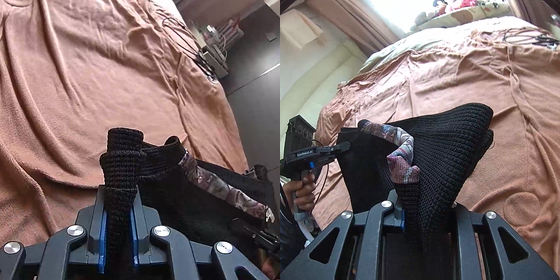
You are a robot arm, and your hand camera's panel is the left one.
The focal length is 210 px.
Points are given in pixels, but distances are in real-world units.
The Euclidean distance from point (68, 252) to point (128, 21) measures 19.0 in.
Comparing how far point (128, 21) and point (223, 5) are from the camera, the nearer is point (128, 21).
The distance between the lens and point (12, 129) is 7.0 in.
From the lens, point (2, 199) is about 5.7 in away.
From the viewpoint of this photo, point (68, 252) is 2.5 in away.
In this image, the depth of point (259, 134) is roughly 55.3 in.
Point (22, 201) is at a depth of 6.2 in.
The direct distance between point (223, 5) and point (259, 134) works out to 42.8 in.
